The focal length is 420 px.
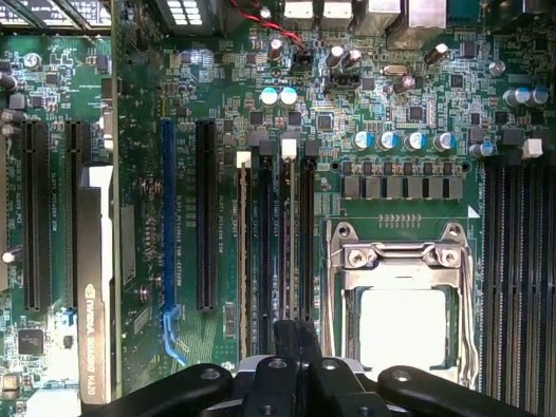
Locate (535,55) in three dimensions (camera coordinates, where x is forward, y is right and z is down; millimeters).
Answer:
(214, 131, -78)

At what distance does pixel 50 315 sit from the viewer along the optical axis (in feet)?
0.654

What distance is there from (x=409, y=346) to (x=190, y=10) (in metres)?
0.184

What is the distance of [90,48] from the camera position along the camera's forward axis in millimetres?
197

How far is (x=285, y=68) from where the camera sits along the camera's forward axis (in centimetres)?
20.4

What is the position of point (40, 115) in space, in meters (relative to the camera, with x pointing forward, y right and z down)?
(0.196, -0.115, -0.045)

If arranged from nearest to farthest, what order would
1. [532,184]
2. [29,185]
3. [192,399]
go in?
1. [192,399]
2. [29,185]
3. [532,184]

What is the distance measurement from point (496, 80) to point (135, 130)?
0.582 ft

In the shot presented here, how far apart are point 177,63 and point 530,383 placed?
24.1 centimetres

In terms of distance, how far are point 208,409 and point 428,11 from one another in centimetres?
17.4

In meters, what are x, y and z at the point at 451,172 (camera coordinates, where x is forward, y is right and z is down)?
(0.211, 0.087, -0.018)

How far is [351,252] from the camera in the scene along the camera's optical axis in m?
0.204

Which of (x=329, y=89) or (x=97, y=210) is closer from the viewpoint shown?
(x=97, y=210)

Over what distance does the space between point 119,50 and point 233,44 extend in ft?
0.267

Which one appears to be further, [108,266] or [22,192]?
[22,192]

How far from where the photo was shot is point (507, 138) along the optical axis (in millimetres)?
209

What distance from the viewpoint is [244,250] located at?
200 mm

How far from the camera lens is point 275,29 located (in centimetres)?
18.5

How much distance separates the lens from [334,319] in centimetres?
20.7

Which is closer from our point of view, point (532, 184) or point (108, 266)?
point (108, 266)

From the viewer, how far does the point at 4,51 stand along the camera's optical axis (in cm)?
19.3

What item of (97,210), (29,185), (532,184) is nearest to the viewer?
(97,210)

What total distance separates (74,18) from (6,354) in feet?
0.538
